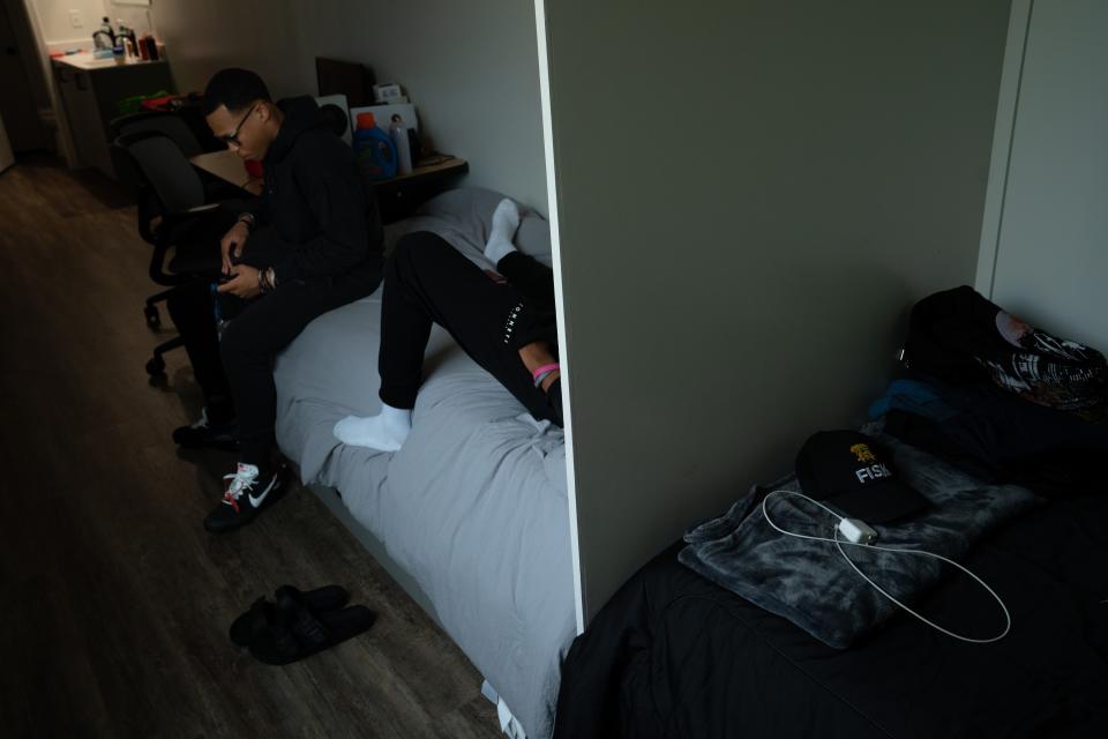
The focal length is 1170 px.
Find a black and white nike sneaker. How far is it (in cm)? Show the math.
Position in the image: (245, 497)
Endpoints: (208, 529), (282, 464)
Apparent span = √((282 - 208)² + (529 - 464)²) = 98 px
Actual span ≈ 25.3 cm
Distance = focal length × actual span / apparent span = 1170 × 25.3 / 98 = 302.1 cm
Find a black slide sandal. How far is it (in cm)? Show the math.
Position in the image: (309, 634)
Endpoints: (251, 652), (372, 613)
Apparent span = √((372 - 251)² + (652 - 613)²) = 127 px
Actual span ≈ 27.9 cm
Distance = focal length × actual span / apparent span = 1170 × 27.9 / 127 = 257.0 cm
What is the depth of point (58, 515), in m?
3.08
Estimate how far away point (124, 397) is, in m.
3.72
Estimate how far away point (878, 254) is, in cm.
226.6
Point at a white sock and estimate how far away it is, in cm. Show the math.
Position in the image: (376, 428)
Endpoints: (331, 432), (411, 424)
Apparent span = √((411 - 331)² + (432 - 424)²) = 80 px
Actual span ≈ 17.9 cm
Distance = focal length × actual span / apparent span = 1170 × 17.9 / 80 = 261.8 cm
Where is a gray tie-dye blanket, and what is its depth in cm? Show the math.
Position in the image: (822, 565)
Endpoints: (697, 572), (1037, 502)
Apparent span = √((1037 - 697)² + (572 - 502)²) = 347 px
Actual span ≈ 57.9 cm
Distance = focal length × actual span / apparent span = 1170 × 57.9 / 347 = 195.2 cm
